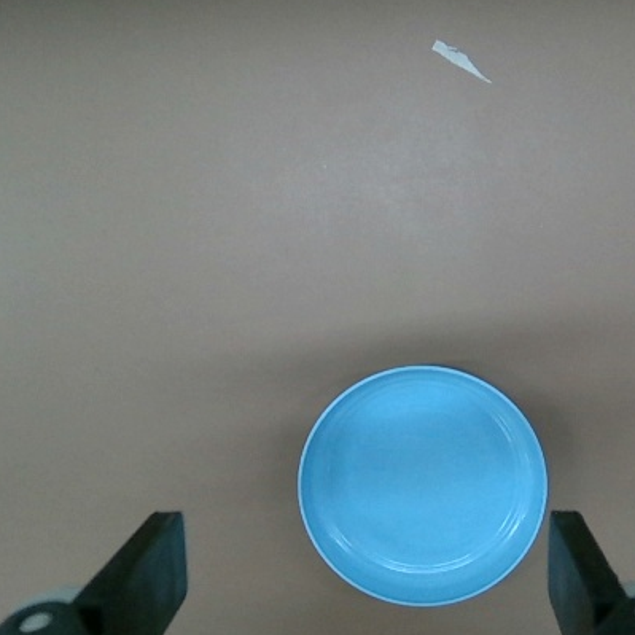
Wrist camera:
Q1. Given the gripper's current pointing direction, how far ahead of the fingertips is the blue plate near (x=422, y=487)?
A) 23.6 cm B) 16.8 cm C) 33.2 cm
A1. C

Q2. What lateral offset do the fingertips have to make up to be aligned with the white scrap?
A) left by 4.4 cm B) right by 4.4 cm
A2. B

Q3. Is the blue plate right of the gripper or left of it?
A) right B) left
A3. A

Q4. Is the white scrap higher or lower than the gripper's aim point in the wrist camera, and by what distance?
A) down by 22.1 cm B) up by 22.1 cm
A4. B

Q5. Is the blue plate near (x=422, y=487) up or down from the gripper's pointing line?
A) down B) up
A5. A

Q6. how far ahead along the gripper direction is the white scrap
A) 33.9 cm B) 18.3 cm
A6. A

